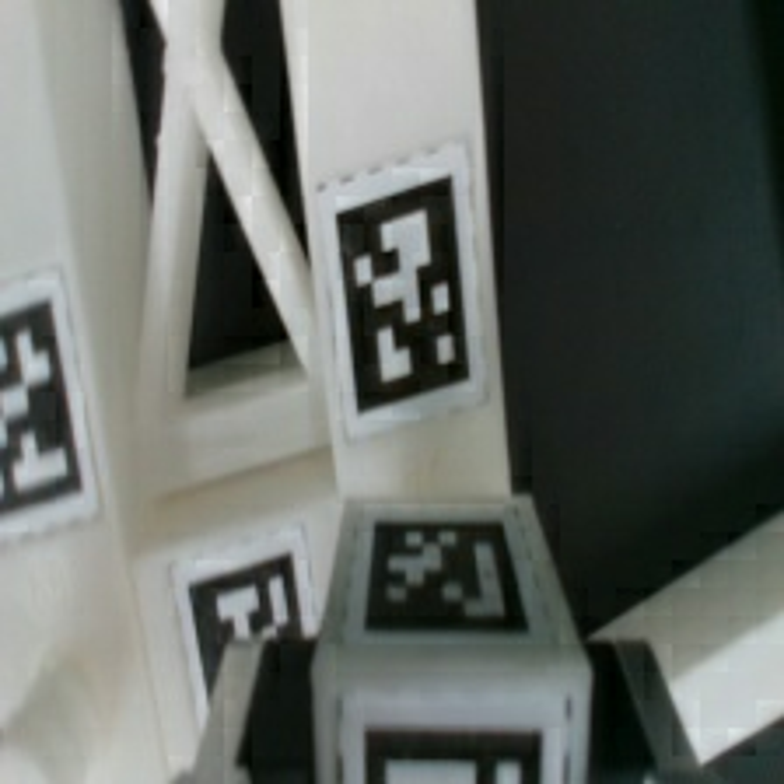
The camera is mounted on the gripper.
Query: For a 0.4 in opening, is the square tag at pixel (x=397, y=239) narrow enough?
Result: No.
